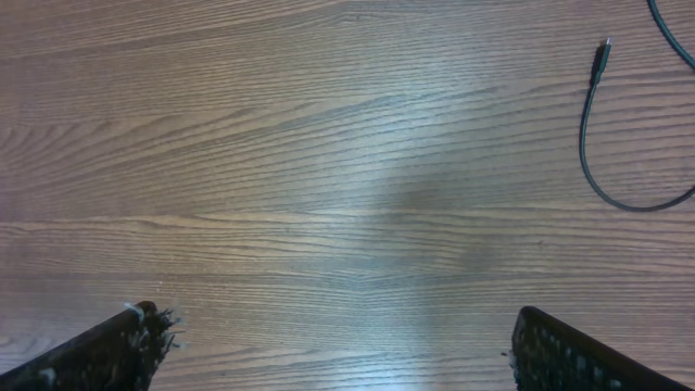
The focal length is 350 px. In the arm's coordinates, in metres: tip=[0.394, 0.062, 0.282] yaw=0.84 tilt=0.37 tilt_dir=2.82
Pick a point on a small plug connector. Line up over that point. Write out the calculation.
Small plug connector: at (604, 49)
Going straight down, the gripper lands at: (386, 201)
Gap right in the image ≈ 0.202 m
Gap up in the image ≈ 0.150 m
Image right, in the arm's axes = (cos(yaw), sin(yaw)) = (cos(0.84), sin(0.84)) = (0.667, 0.745)
Image up, in the arm's axes = (-sin(yaw), cos(yaw)) = (-0.745, 0.667)
Move = gap right × image right + gap up × image up = 0.202 × (0.667, 0.745) + 0.150 × (-0.745, 0.667) = (0.023, 0.251) m
Goal = tip + move = (0.394, 0.062) + (0.023, 0.251) = (0.417, 0.313) m
Length of the move = √(0.023² + 0.251²) = 0.252 m
Lined up before the move (within 0.02 m)? 0.252 ≥ 0.02, so no
